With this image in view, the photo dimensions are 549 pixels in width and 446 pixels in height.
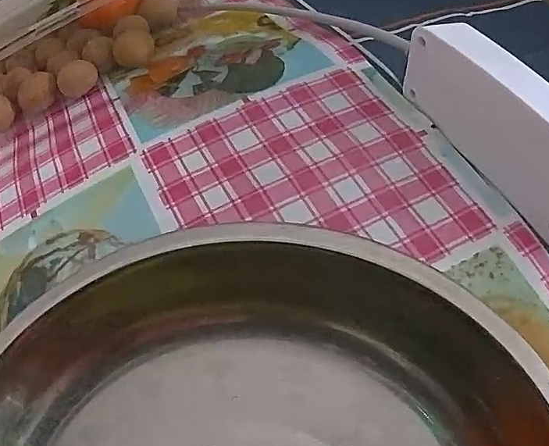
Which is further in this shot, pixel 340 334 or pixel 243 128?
pixel 243 128

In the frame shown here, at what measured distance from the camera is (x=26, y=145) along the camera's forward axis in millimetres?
263

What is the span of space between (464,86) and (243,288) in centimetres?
13.3

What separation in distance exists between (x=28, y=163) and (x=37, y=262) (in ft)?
0.239

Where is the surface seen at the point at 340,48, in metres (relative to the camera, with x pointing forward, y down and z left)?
(0.267, -0.104, -0.037)

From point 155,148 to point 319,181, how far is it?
8.5 centimetres

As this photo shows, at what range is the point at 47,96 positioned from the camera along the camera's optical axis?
0.275 m

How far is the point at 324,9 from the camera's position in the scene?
1.013 feet

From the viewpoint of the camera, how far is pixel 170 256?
162 mm

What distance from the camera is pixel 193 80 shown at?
26.6 cm

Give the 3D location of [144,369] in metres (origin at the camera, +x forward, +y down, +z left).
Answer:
(0.166, 0.053, 0.049)

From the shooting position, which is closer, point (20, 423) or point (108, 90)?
point (20, 423)

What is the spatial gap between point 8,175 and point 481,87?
9.65 inches

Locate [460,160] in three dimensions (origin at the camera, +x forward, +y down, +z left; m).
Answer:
(0.215, -0.033, -0.087)

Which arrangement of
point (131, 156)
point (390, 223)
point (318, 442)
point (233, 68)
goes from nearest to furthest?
point (318, 442), point (390, 223), point (131, 156), point (233, 68)

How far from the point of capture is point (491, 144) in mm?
197

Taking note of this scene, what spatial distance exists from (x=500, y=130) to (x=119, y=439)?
19.7 centimetres

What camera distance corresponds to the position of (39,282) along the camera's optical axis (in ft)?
0.659

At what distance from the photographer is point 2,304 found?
197 millimetres

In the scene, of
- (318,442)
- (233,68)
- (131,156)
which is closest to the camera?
(318,442)

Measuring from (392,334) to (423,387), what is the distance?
0.021 m

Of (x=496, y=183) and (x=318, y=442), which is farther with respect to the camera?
(x=496, y=183)

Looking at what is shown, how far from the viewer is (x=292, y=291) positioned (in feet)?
0.538
